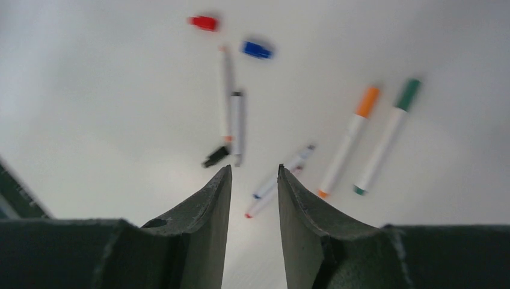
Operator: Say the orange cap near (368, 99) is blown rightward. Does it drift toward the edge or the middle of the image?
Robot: the edge
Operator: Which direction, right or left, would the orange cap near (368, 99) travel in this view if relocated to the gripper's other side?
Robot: left
